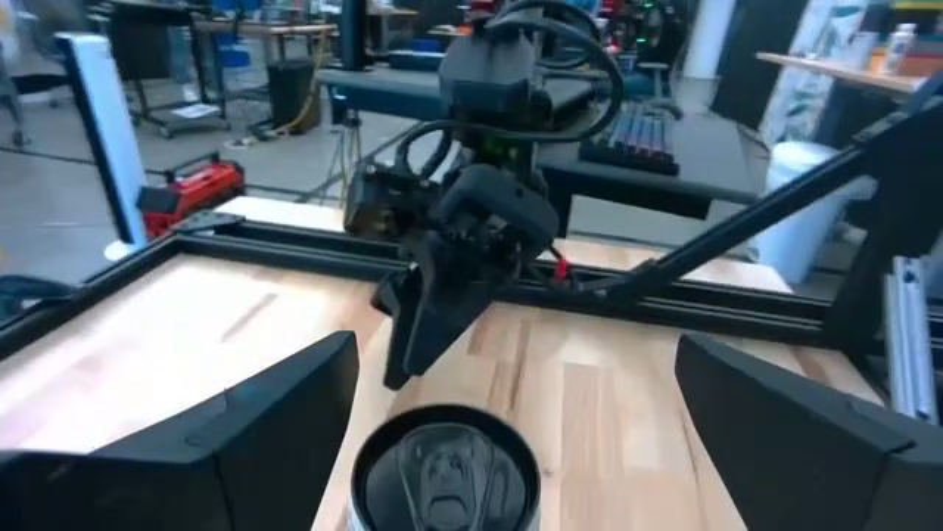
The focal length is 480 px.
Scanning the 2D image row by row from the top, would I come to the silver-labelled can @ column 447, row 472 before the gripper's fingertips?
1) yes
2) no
2)
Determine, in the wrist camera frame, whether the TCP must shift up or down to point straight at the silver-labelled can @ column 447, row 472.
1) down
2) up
1)
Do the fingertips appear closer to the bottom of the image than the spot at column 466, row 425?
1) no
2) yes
1)
